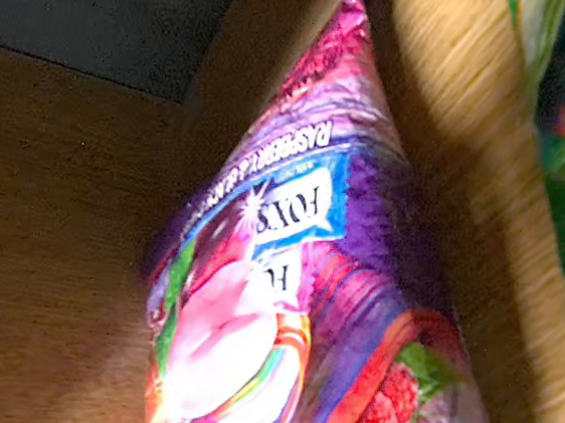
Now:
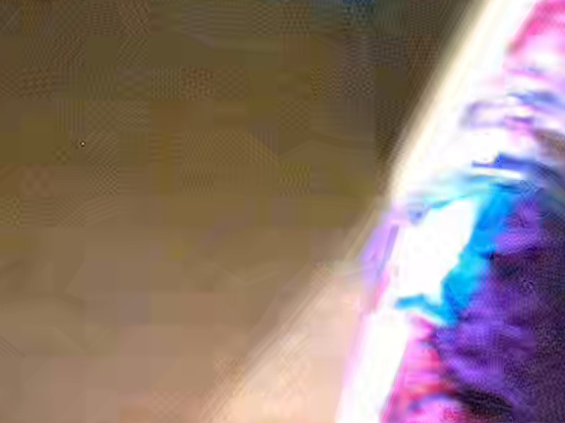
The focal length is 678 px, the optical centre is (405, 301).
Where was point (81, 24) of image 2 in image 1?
out of view
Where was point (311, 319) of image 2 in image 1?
[114, 373]
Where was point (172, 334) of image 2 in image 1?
out of view
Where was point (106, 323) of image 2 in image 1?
out of view
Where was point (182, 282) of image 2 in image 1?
out of view
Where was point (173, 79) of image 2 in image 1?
out of view
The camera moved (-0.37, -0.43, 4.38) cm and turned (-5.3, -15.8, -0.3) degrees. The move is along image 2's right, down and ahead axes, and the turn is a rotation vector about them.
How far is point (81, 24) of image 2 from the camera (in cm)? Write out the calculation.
In image 1: out of view, so can't triangulate
Estimated depth ≈ 20.1 cm
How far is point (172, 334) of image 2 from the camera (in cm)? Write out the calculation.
In image 1: out of view, so can't triangulate
Estimated depth ≈ 17.5 cm
